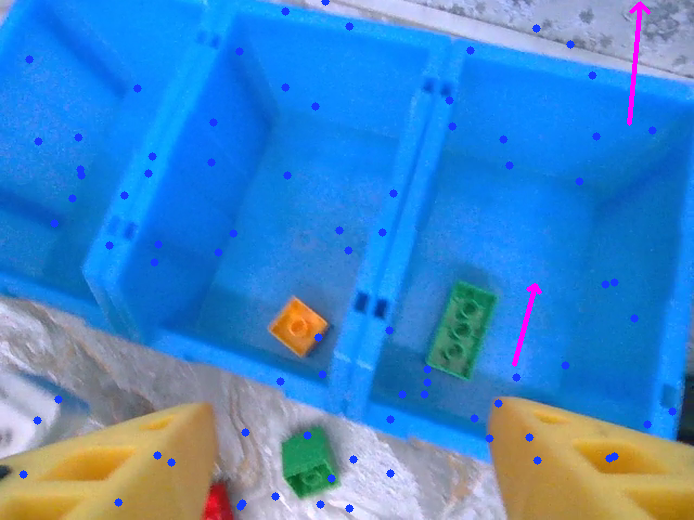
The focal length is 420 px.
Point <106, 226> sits 24.7 centimetres from the camera.
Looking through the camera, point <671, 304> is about 21.5 centimetres away.
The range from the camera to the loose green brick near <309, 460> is 28.4 centimetres.
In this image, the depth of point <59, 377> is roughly 34.4 centimetres.
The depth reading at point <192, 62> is 26.9 centimetres.
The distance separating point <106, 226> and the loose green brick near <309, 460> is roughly 19.7 centimetres.
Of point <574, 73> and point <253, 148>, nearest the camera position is point <574, 73>.
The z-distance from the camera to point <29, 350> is 35.2 centimetres.
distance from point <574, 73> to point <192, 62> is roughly 23.4 centimetres
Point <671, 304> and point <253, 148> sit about 30.3 centimetres from each other.
